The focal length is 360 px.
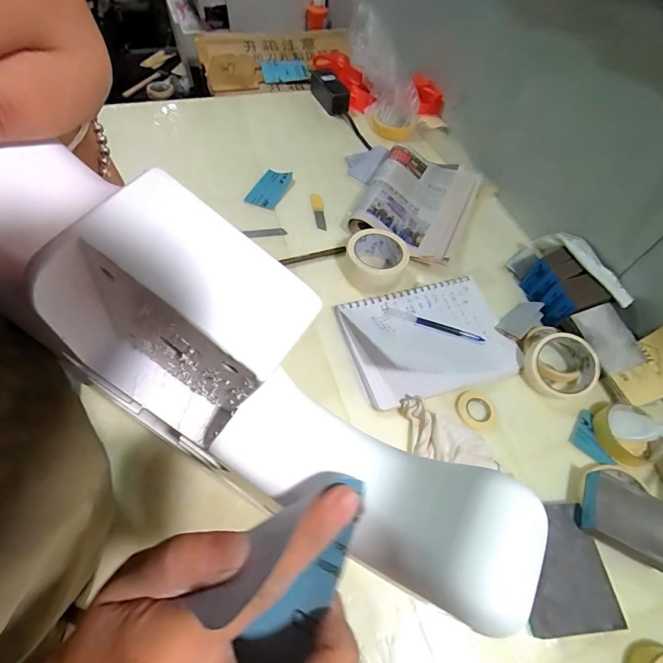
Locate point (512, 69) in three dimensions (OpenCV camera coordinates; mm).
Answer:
(388, -561, 780)

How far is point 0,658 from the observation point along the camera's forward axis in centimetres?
21.3

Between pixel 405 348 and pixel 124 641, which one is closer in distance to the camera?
pixel 124 641

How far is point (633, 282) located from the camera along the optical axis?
541 millimetres

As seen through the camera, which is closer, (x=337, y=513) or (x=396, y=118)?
(x=337, y=513)

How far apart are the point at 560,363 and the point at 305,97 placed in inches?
34.37

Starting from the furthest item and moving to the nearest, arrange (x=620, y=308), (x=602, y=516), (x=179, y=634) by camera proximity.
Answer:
(x=620, y=308) → (x=602, y=516) → (x=179, y=634)

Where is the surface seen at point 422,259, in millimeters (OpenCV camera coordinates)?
(156, -124, 625)

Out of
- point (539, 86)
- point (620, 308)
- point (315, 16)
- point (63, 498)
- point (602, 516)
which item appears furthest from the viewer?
point (315, 16)

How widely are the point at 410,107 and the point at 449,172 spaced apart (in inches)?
8.36

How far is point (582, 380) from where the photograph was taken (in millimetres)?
512

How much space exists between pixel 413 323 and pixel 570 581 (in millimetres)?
351

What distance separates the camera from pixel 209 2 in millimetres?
1357

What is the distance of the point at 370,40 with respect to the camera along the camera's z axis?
2.705 ft

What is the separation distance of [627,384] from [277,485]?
0.59m

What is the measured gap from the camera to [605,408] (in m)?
0.50

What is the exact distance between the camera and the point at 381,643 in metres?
0.36

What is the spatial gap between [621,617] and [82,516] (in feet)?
1.68

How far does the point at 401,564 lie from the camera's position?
119 mm

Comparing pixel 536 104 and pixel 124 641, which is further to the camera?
pixel 536 104

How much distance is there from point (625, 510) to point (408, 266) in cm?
42.4

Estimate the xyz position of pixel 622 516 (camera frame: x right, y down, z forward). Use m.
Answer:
(0.322, 0.204, 0.402)

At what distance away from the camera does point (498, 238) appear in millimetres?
701
